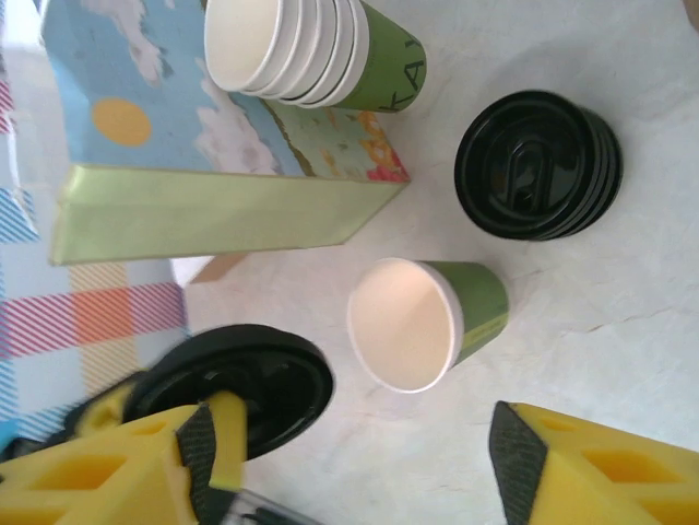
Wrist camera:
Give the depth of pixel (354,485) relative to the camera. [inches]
It's 19.0 inches away.
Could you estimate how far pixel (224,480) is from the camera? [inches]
Estimated at 6.9 inches.
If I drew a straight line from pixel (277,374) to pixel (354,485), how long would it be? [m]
Roughly 0.360 metres.
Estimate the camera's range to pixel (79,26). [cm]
The depth is 25.0 centimetres.
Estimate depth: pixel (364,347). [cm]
30.3 centimetres or so.
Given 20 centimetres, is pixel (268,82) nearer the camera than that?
No
